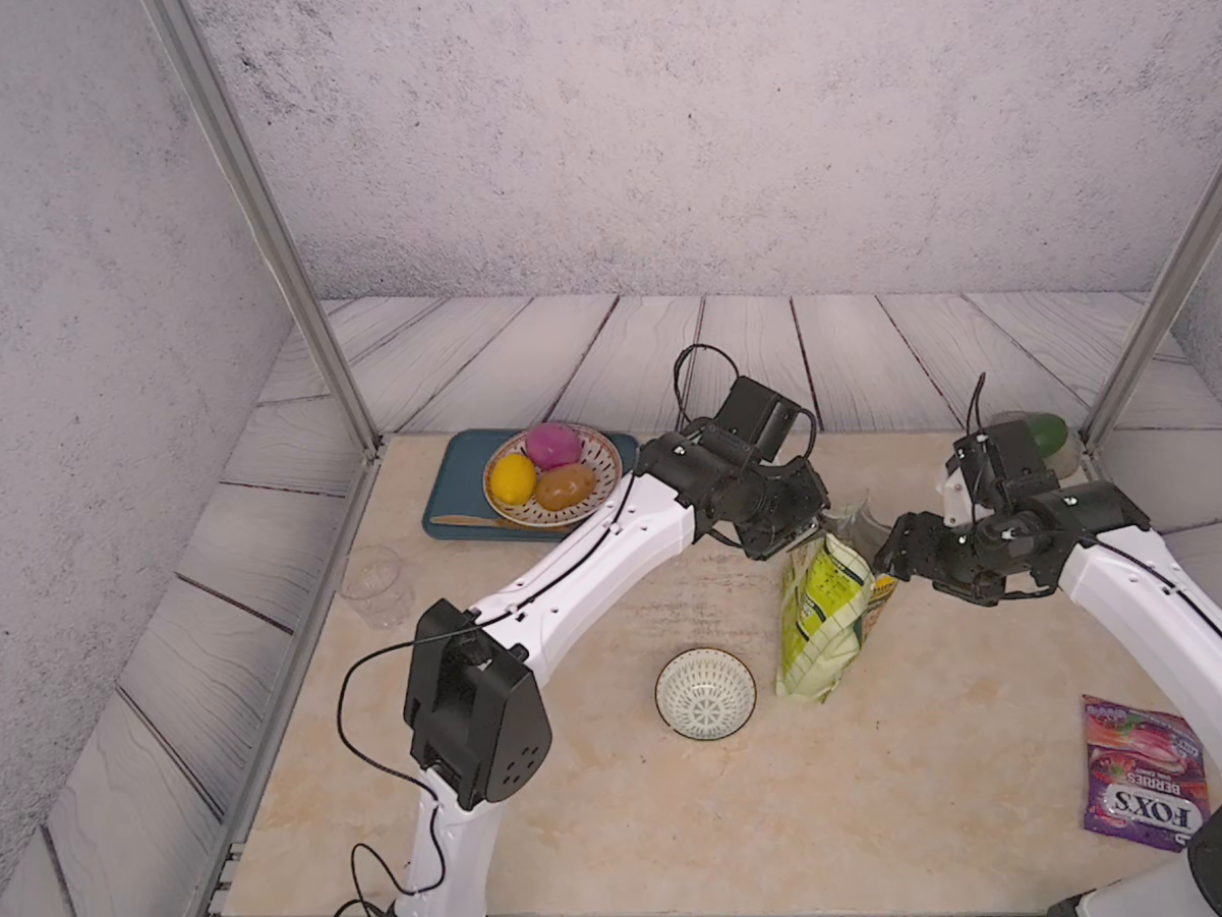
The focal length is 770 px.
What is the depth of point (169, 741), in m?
0.801
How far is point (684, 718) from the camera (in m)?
0.919
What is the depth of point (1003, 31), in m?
0.828
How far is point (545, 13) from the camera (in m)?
0.818
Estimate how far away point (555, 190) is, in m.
0.968
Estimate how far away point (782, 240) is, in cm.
101.5
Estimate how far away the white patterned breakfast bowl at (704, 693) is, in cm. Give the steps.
Edge pixels: (669, 728), (740, 658)
Actual span: about 11.8 cm
Apparent span = sqrt((740 - 669)^2 + (728 - 658)^2) = 100 px
Distance from the camera = focal length * actual span / apparent span = 770 * 11.8 / 100 = 90.9 cm
